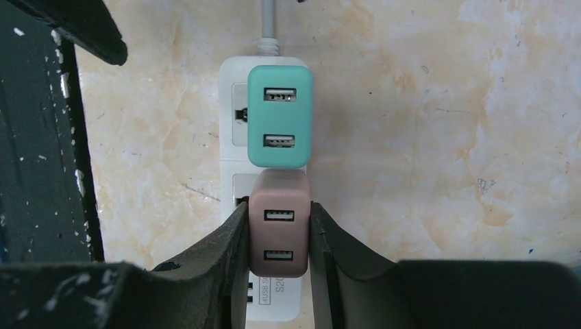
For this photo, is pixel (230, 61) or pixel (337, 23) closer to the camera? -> Pixel (230, 61).
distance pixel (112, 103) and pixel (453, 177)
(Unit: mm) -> 230 mm.
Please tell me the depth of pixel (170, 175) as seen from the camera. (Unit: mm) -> 199 mm.
